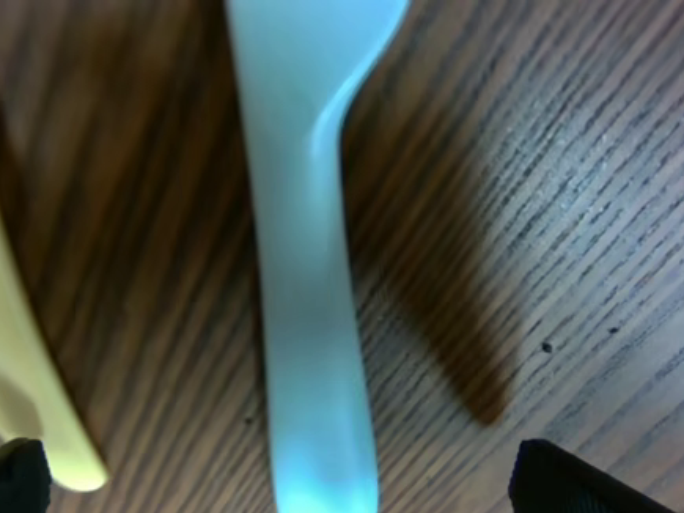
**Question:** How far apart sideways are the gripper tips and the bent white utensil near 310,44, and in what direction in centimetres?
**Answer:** 0.5 to the right

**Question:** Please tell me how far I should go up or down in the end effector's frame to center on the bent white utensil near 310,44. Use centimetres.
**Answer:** 7.2 up

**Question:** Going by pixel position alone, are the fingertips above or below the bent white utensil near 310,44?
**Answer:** below

